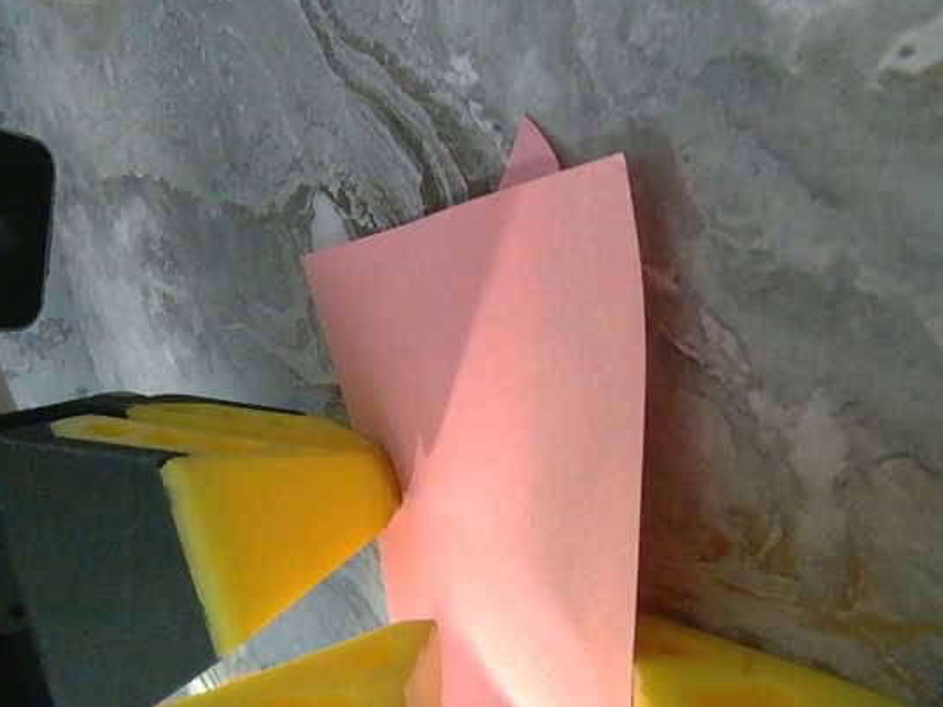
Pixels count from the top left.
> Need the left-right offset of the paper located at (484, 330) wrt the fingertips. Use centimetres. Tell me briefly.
0.6 cm left, roughly.
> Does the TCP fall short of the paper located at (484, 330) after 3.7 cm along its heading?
no
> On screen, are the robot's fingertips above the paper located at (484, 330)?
No.
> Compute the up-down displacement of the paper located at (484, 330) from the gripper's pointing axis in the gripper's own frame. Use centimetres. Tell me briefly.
Looks like 3.6 cm up.
